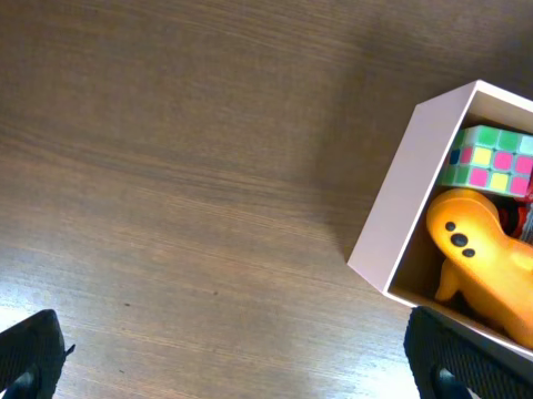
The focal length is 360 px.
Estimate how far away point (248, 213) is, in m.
0.393
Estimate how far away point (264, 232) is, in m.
0.393
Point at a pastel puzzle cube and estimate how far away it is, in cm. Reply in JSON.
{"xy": [493, 153], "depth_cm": 32.7}
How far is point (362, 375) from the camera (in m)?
0.400
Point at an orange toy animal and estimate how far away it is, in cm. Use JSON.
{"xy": [493, 265], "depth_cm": 32.3}
